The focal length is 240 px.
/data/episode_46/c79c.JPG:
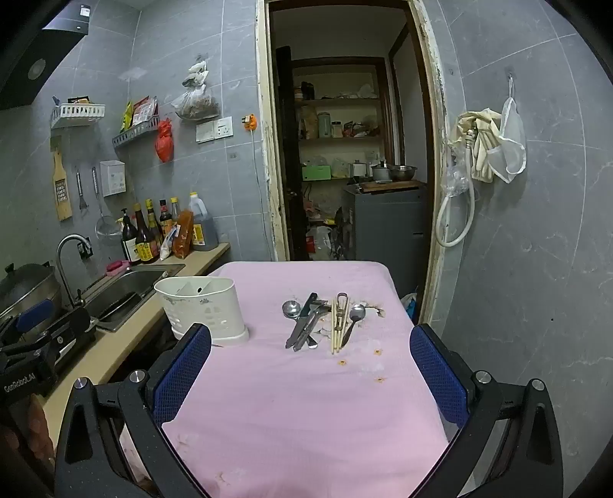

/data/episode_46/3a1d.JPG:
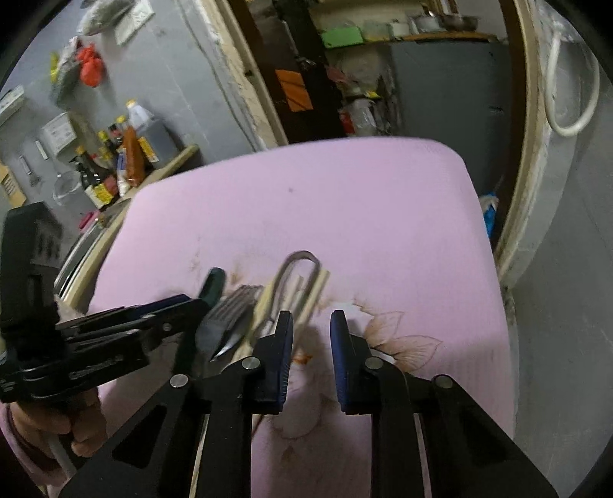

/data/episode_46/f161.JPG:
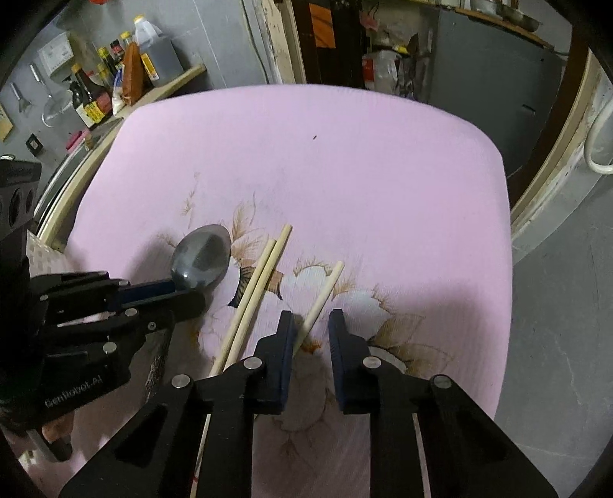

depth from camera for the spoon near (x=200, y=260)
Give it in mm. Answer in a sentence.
By my estimate, the spoon near (x=200, y=260) is 139 millimetres from the camera.
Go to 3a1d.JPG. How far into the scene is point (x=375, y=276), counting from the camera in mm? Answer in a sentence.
Seen from the camera, point (x=375, y=276) lies at a depth of 144 millimetres.
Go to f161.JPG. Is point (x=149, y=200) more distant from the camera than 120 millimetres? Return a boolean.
True
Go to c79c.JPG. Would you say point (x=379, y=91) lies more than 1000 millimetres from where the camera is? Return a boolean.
True
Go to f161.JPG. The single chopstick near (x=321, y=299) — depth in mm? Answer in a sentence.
The estimated depth of the single chopstick near (x=321, y=299) from the camera is 130 millimetres.
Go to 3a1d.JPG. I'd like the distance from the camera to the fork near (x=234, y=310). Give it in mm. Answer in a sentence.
In camera coordinates, the fork near (x=234, y=310) has a depth of 162 millimetres.
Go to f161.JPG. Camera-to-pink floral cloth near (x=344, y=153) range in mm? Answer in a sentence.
Measured from the camera, the pink floral cloth near (x=344, y=153) is 168 millimetres away.
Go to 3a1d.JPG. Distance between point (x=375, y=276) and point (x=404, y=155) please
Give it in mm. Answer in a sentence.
In the real scene, point (x=375, y=276) and point (x=404, y=155) are separated by 139 millimetres, point to point.
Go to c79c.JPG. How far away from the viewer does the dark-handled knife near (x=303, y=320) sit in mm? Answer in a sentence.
The z-distance from the camera to the dark-handled knife near (x=303, y=320) is 503 millimetres.
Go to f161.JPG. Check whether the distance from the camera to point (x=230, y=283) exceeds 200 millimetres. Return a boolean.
False
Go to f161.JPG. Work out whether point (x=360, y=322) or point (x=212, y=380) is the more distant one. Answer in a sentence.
Comparing how far point (x=360, y=322) and point (x=212, y=380) are from the camera, the farther is point (x=360, y=322).
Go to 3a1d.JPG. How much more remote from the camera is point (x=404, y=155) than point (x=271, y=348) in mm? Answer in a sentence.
From the camera, point (x=404, y=155) is more distant than point (x=271, y=348) by 116 millimetres.
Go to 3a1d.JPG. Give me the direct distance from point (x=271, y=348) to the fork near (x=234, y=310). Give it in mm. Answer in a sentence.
The distance from point (x=271, y=348) to the fork near (x=234, y=310) is 83 millimetres.
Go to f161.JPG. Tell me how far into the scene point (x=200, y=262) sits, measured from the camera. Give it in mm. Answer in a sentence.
Point (x=200, y=262) is at a depth of 138 millimetres.
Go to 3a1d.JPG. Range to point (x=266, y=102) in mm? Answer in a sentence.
The camera's distance to point (x=266, y=102) comes out to 506 millimetres.
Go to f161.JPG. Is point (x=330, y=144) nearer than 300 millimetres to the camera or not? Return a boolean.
True
